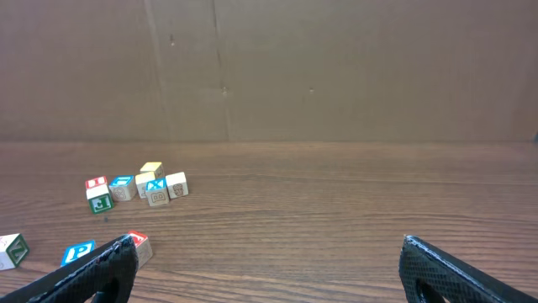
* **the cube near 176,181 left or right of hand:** left
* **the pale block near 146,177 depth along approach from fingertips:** 32.4 cm
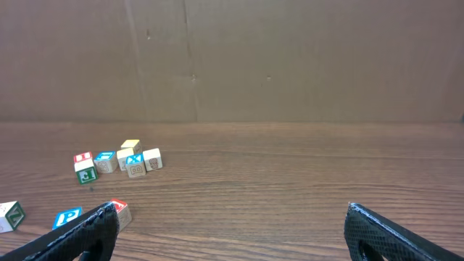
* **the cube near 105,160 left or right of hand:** left
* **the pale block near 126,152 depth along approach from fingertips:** 32.4 cm
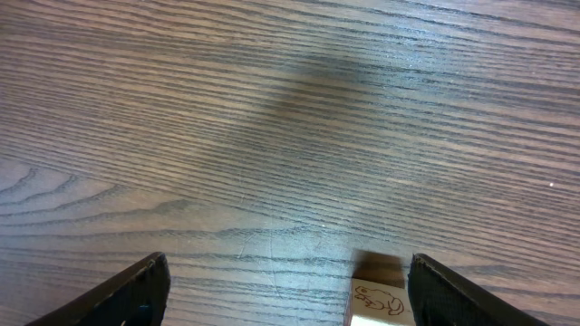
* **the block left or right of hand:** right
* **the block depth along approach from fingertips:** 3.0 cm
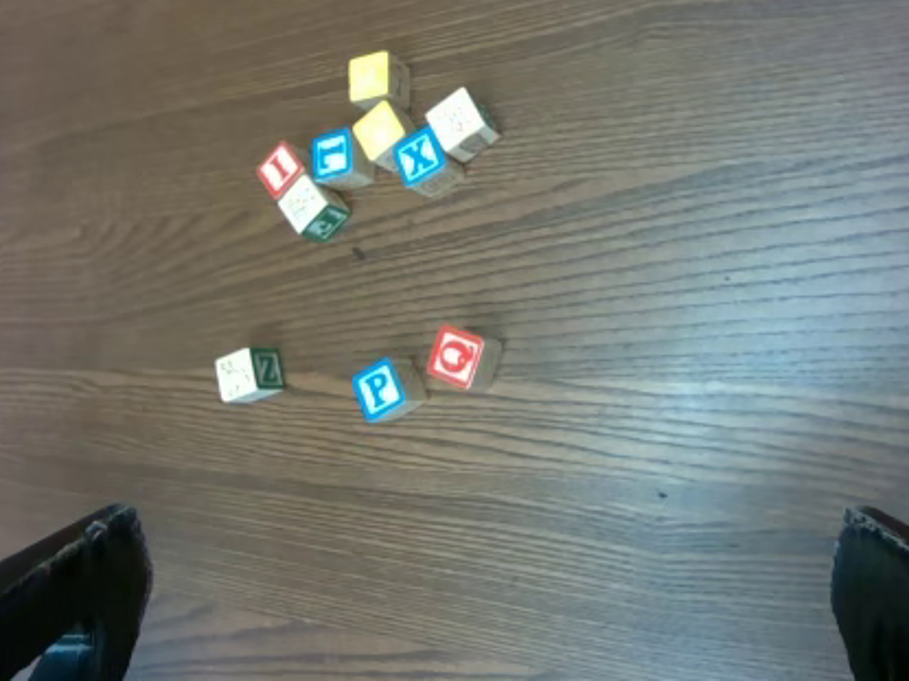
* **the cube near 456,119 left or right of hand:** left
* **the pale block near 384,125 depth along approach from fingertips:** 38.1 cm
